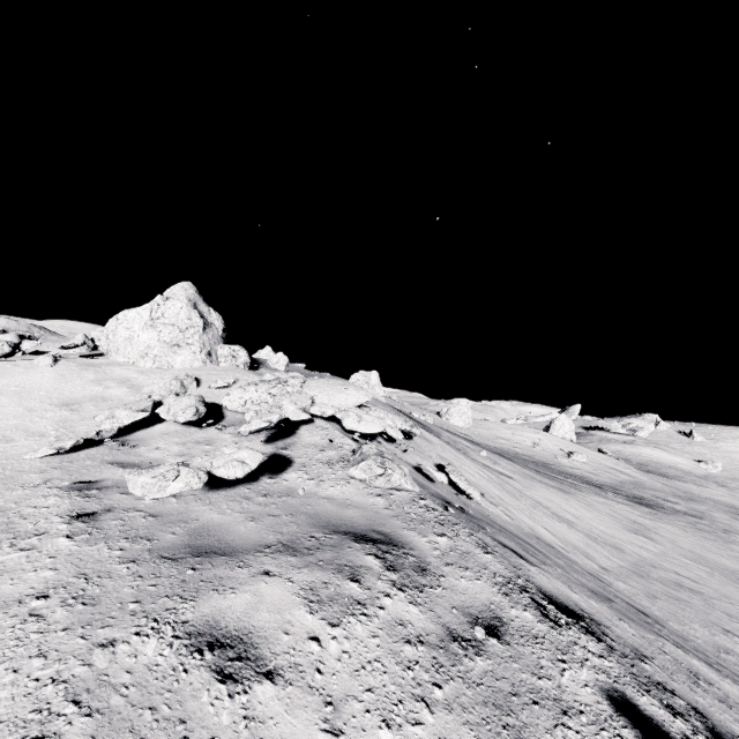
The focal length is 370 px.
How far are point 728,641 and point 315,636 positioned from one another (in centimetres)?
1051

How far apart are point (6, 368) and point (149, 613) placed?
9.43m

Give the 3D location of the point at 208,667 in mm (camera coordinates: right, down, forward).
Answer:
(-1018, 1887, 2336)

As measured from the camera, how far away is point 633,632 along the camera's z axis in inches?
191

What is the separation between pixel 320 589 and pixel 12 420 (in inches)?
281

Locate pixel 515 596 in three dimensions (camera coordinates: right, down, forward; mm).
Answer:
(1563, 2429, 3955)

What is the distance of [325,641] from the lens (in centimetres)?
276

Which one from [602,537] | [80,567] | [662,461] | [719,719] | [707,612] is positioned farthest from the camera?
[662,461]

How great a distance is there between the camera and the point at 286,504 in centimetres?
484

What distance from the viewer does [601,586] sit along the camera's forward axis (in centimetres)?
708

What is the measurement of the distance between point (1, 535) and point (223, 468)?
2.03m

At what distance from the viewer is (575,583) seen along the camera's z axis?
566cm

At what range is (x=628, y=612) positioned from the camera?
5977 millimetres

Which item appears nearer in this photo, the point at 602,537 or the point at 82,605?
the point at 82,605

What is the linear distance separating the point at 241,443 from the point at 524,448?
3520 centimetres

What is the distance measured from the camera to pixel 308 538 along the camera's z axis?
13.0 ft

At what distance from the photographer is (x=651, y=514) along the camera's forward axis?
22859 mm

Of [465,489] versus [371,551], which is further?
[465,489]

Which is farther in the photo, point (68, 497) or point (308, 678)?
point (68, 497)

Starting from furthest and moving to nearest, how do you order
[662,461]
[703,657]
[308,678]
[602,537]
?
[662,461] > [602,537] > [703,657] > [308,678]

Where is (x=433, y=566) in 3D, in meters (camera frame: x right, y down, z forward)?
(0.69, 2.11, 3.95)

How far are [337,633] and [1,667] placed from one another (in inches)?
79.2

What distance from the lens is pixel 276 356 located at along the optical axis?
1112 centimetres
